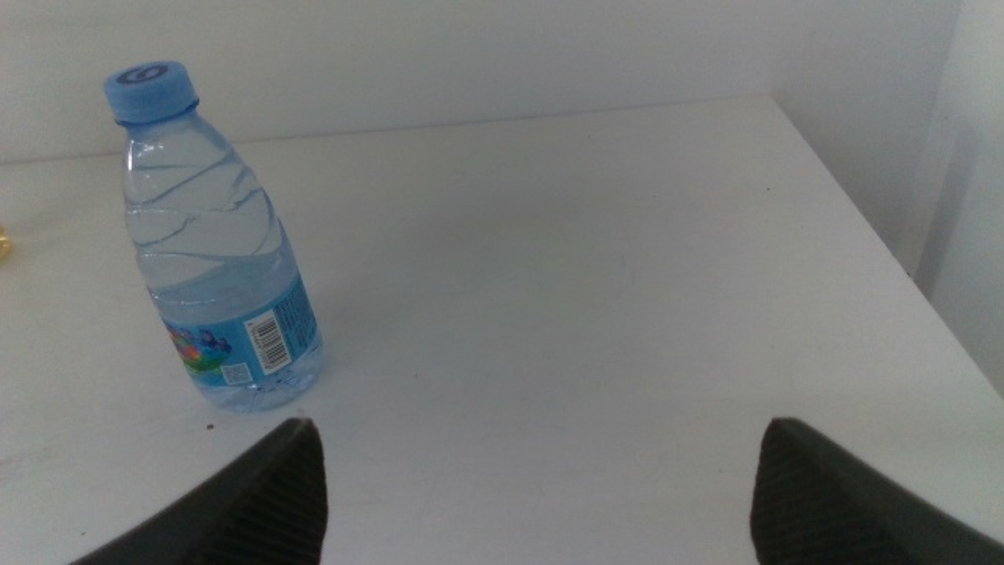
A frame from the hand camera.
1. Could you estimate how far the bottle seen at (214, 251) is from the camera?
It's 30.4 cm away.
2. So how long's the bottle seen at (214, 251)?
Maybe 16.4 cm.
